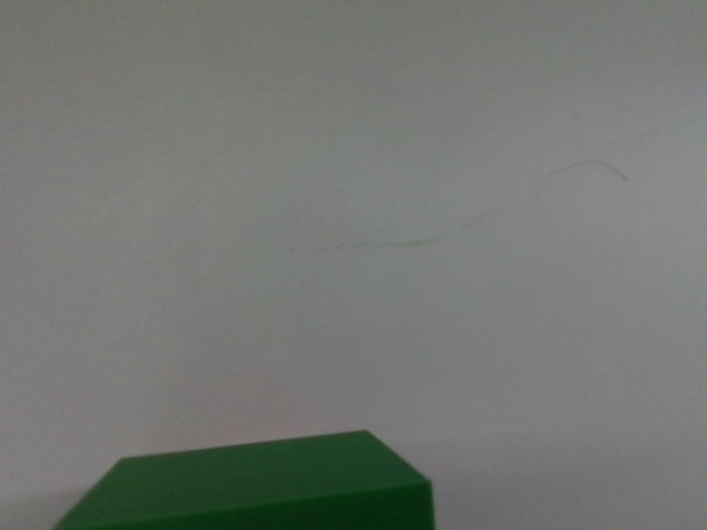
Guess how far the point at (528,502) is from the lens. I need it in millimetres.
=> Somewhere near 192 millimetres.
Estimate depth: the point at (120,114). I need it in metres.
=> Maybe 0.185 metres.
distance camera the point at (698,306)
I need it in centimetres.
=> The camera is 18.9 centimetres from the point at (698,306).
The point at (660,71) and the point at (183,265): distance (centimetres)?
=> I get 14.4 centimetres.
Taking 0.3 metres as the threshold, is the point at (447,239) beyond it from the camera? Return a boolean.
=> false
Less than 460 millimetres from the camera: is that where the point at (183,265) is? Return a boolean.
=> true
